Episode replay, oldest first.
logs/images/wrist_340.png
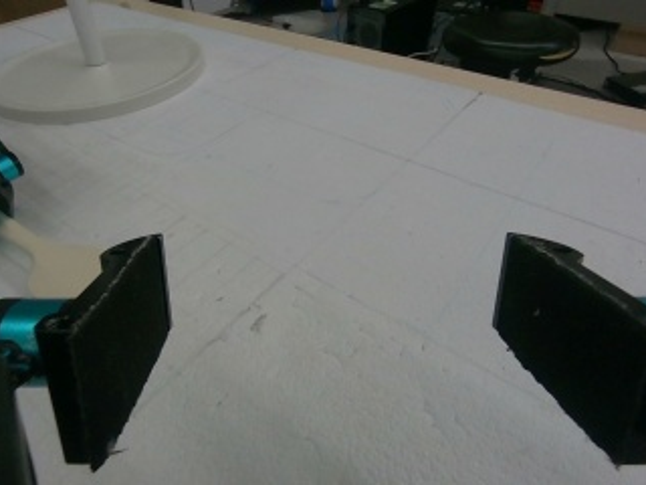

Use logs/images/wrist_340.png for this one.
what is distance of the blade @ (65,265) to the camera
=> 216 mm
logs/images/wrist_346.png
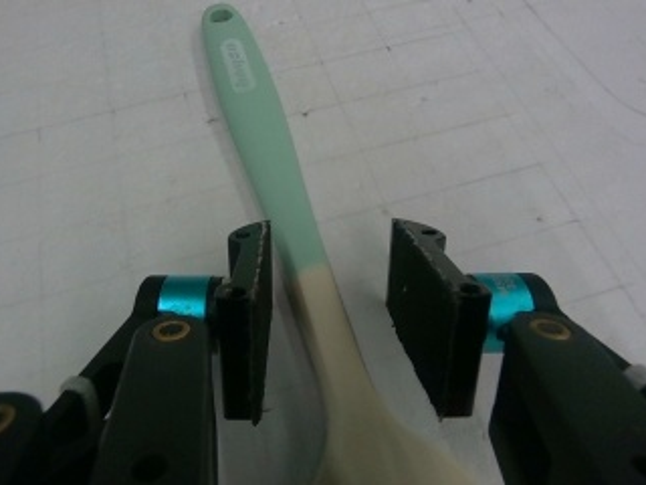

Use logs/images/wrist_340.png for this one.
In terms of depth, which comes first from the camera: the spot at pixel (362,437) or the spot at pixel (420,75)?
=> the spot at pixel (362,437)
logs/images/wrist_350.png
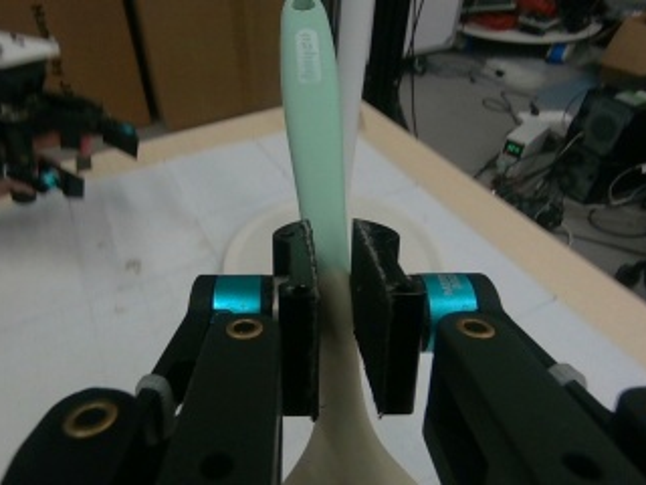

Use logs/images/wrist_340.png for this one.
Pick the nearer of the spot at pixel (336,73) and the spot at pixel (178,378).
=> the spot at pixel (178,378)
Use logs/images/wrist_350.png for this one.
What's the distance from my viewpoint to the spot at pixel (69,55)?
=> 1619 mm
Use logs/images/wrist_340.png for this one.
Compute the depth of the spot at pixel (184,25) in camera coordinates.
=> 537 mm
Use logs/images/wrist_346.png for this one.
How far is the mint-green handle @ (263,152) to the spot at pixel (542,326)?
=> 85 mm
